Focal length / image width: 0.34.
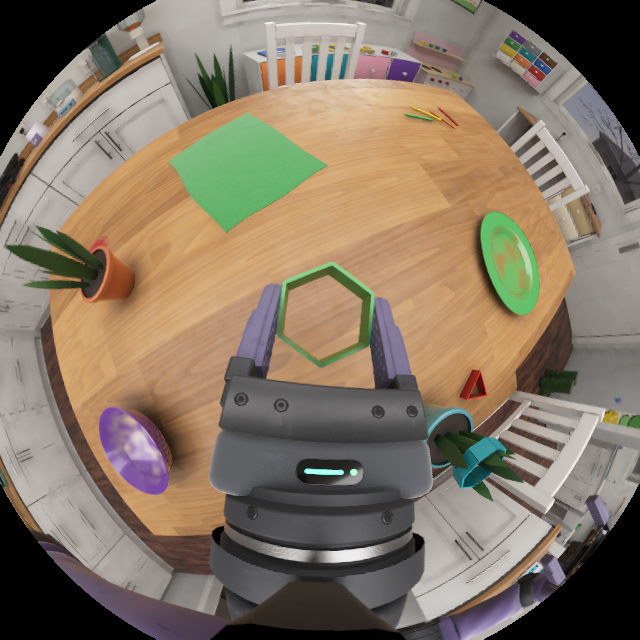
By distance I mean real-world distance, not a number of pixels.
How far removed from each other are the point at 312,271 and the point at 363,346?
0.051 metres

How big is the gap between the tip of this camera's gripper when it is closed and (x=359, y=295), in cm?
2.2

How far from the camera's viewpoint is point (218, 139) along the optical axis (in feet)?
0.942

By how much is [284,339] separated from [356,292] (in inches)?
2.13

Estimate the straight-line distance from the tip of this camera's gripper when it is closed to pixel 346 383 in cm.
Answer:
17.7

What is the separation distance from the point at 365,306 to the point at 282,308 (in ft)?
0.165

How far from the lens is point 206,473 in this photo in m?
0.248

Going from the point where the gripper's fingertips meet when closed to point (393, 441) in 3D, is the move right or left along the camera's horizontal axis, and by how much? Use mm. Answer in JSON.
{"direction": "right", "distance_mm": 19}

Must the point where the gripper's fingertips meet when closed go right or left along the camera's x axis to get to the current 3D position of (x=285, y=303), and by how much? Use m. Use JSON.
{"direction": "left", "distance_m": 0.024}

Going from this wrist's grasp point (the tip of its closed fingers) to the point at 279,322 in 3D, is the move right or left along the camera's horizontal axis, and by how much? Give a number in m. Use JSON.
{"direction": "left", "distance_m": 0.026}

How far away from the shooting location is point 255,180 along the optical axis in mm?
286

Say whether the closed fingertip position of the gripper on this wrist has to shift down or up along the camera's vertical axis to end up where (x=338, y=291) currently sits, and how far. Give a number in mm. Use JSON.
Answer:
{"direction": "up", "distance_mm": 26}

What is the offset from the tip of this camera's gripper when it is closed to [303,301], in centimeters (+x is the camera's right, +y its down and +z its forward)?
(-2.5, -1.2, 14.9)

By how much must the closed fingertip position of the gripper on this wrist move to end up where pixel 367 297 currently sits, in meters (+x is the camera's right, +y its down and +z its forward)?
(0.025, -0.002, -0.002)

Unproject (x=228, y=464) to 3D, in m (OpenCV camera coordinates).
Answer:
(-0.025, 0.040, 0.047)

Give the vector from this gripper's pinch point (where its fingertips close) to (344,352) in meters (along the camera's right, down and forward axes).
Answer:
(0.010, 0.030, -0.009)

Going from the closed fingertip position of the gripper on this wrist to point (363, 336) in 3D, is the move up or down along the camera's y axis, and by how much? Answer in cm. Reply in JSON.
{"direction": "down", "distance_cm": 2.1}

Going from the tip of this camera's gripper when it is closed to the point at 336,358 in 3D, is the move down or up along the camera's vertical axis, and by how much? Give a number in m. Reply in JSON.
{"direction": "down", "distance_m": 0.033}

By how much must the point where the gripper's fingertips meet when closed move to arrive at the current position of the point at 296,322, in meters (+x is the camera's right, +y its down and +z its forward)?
(-0.034, 0.015, 0.147)

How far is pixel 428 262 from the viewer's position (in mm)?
298
